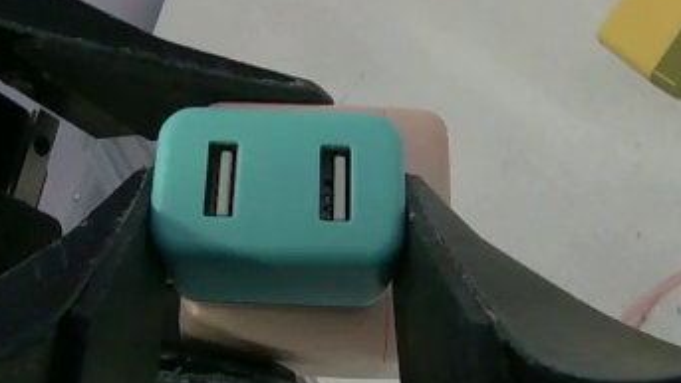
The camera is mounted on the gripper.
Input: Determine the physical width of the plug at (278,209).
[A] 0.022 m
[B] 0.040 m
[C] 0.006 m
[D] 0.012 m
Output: [B] 0.040 m
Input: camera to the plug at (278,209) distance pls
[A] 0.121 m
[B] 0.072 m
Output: [A] 0.121 m
